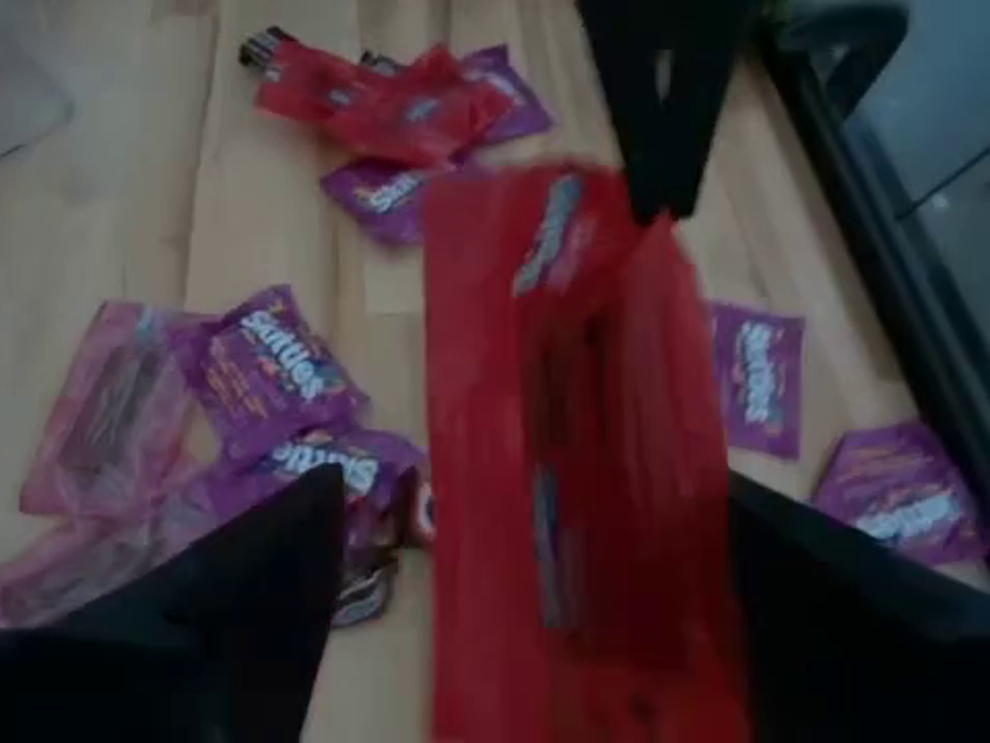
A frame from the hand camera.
Once the picture is rotated 180 degrees, which would have the smaller top-origin y pixel value, the translucent red packet at [588, 651] or the purple packet at [757, 337]?
Answer:
the translucent red packet
If my eyes are on the purple packet at [757, 337] and I'm where the camera is, should I glance left or right to spot the pale pink packet at [112, 436]?
Answer:
left
A vertical line sweeps across the photo from left to right. Which does it reach last, the translucent red packet at [588, 651] or the pale pink packet at [112, 436]?
Answer:
the translucent red packet
Would the translucent red packet at [588, 651] take up more of the picture if it were relocated to the pale pink packet at [112, 436]'s position?
Answer:
no
Starting at the middle of the photo, does the path to the purple packet at [757, 337] head towards or away from the right border?
Answer:
towards
Would a depth camera at this viewpoint give the translucent red packet at [588, 651] a lesser depth reading than the pale pink packet at [112, 436]?
Answer:
yes
